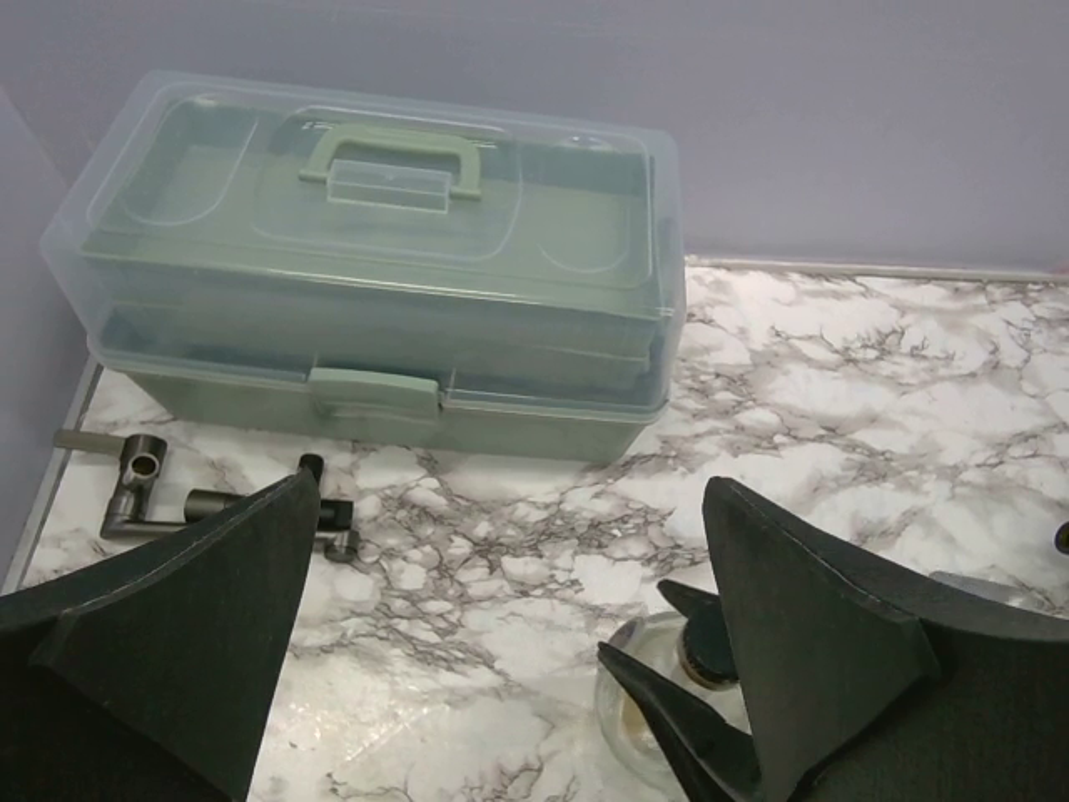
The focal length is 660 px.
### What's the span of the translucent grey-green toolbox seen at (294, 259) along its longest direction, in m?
0.397

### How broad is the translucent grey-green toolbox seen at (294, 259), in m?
0.265

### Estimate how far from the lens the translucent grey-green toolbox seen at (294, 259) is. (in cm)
40.3

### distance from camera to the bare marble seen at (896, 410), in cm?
64.2

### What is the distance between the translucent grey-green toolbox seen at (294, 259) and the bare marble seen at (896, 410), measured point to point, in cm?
56.5

